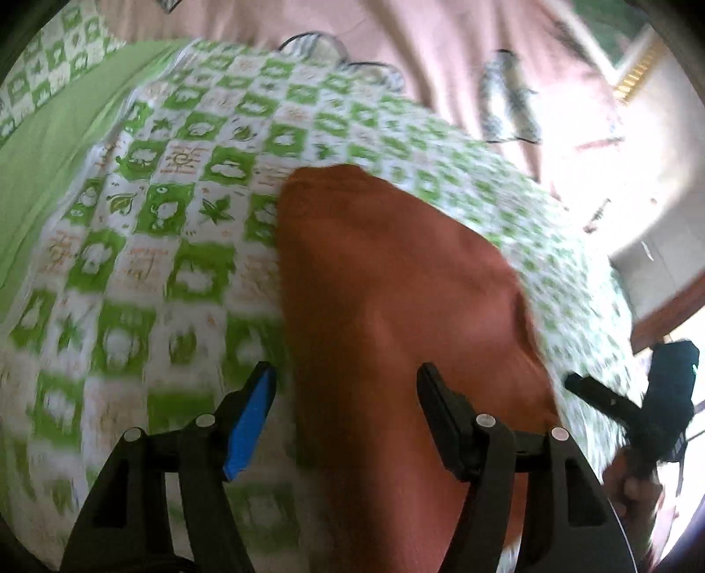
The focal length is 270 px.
Input: The bed at <185, 247> to the point at <499, 193>, how far?
Output: ~42.1 cm
Input: How far is the point at <421, 79> from the point at <256, 333>?
Output: ~41.8 cm
Input: How far away does the bed at <185, 247> sit from the point where this was shot?
Output: ~14.8 cm
